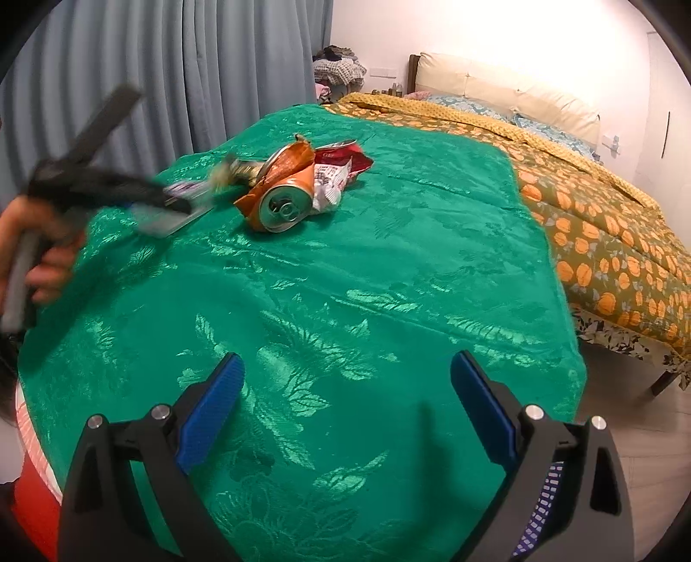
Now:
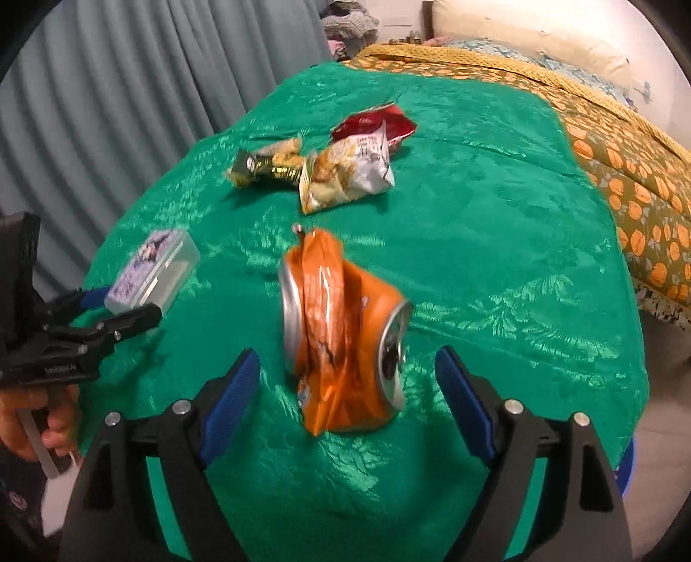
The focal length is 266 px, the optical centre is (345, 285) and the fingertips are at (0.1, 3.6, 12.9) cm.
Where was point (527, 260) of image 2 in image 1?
[455, 266]
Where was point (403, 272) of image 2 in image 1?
[341, 266]
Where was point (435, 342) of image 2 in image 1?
[361, 316]
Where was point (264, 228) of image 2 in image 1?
[230, 229]
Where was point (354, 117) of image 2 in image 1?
[319, 151]
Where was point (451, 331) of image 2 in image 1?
[377, 309]
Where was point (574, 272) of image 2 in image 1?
[500, 277]
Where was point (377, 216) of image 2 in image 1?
[325, 228]
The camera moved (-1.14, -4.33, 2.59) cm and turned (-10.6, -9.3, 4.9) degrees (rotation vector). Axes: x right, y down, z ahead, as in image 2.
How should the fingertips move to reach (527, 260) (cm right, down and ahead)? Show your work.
In image 1: (455, 266)
Lens distortion: noticeable, but triangulation still works here
Without the rotation = (455, 266) rotated by (10.6, 9.3, -4.9) degrees = (510, 199)
Parallax in y = 199 - 260 = -61 px
Pixels from centre = 199 - 285 = -86 px
Depth = (focal length * move down - pixels from centre * move ahead) / parallax = (266 * (-4.33) - (-86) * 2.59) / (-61) = (-1151.78 - (-222.74)) / (-61) = -929.04 / (-61) = 15.2 cm
Right of the camera ~ 12.6 cm
Down from the camera ~ -1.8 cm
Offset = (right, down, depth) - fingertips = (12.6, -1.8, 15.2) - (0.1, 3.6, 12.9) = (12.5, -5.4, 2.3) cm
If I closed now, would that point be between the fingertips? no
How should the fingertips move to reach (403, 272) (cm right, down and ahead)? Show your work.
In image 1: (341, 266)
Lens distortion: small
Without the rotation = (341, 266) rotated by (10.6, 9.3, -4.9) degrees = (381, 213)
Parallax in y = 213 - 272 = -59 px
Pixels from centre = 213 - 285 = -72 px
Depth = (focal length * move down - pixels from centre * move ahead) / parallax = (266 * (-4.33) - (-72) * 2.59) / (-59) = (-1151.78 - (-186.48)) / (-59) = -965.3 / (-59) = 16.4 cm
Right of the camera = (x - centre x) * depth / focal length = (403 - 345) * 16.4 / 266 = 3.6 cm
Down from the camera = (y - centre y) * depth / focal length = (272 - 285) * 16.4 / 266 = -0.8 cm
Offset = (right, down, depth) - fingertips = (3.6, -0.8, 16.4) - (0.1, 3.6, 12.9) = (3.5, -4.4, 3.5) cm
If I closed now, would that point be between the fingertips? no
